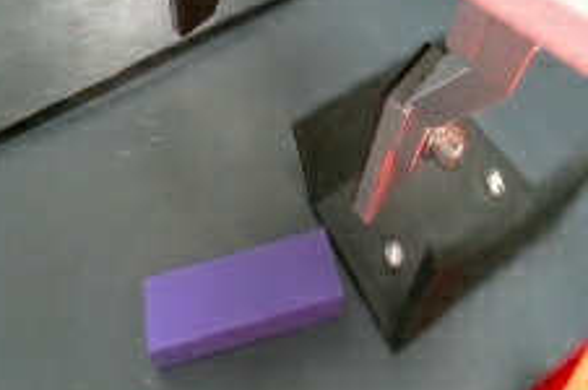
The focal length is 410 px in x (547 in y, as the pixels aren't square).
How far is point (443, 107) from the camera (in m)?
0.105
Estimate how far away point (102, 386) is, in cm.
21.2
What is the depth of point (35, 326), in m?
0.229
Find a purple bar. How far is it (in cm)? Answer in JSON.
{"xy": [292, 284], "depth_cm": 21.0}
